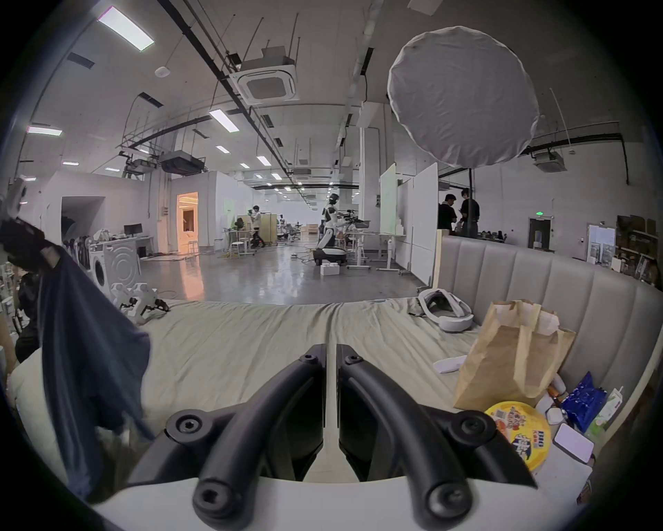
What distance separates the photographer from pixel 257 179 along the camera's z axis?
22.809 feet

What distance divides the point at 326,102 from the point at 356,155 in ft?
7.497

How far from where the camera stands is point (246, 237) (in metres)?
5.683

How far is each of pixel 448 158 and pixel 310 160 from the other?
729.5 centimetres

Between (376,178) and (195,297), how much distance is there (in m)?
5.565

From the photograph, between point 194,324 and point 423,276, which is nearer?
point 194,324

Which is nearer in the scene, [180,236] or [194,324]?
[194,324]

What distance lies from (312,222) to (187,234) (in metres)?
4.815

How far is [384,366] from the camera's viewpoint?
50.6 centimetres

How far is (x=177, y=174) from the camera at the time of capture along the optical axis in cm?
521.1

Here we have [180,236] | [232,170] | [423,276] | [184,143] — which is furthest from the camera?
[232,170]

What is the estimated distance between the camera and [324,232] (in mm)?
4321

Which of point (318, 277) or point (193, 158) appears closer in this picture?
point (318, 277)

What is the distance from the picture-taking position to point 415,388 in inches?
16.14

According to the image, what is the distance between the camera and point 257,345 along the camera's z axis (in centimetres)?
59.6

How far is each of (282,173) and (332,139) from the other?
7.622 ft

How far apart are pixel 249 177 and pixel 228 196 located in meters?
1.177

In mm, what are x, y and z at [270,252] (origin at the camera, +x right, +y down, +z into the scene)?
(-1899, -414, 5903)

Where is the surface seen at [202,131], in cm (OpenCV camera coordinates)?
(-438.2, -456.0, 470.3)

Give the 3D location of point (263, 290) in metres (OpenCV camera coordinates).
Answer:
(-1.001, 0.365, 2.796)

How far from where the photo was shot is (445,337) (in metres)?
0.617

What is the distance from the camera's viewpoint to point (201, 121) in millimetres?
3298

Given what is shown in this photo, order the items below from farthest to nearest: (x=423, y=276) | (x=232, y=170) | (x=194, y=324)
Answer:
(x=232, y=170), (x=423, y=276), (x=194, y=324)
